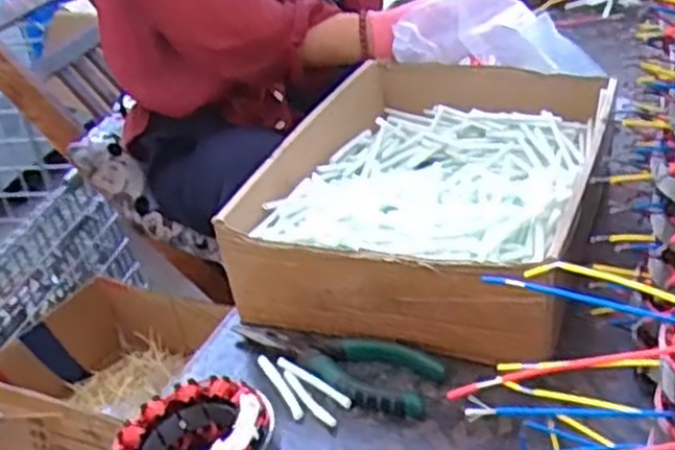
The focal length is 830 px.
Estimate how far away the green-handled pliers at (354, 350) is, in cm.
56.9
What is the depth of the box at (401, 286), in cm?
68.8
